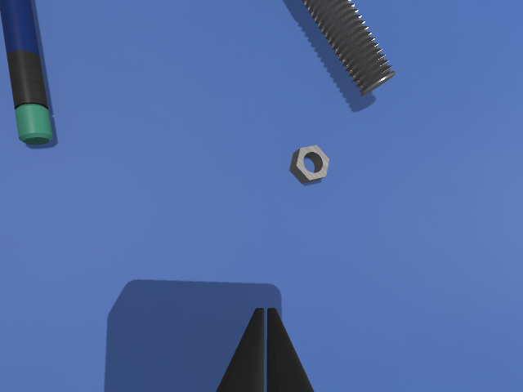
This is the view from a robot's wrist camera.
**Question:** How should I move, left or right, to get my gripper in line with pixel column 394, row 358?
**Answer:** Right.

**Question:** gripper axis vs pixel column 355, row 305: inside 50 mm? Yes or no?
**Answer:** Yes.

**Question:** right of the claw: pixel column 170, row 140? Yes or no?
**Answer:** No.

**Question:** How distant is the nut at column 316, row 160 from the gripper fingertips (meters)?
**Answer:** ~0.065 m.

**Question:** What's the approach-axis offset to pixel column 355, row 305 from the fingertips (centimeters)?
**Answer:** ~2.3 cm.

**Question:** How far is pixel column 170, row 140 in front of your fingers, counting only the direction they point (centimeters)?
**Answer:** ~2.2 cm.

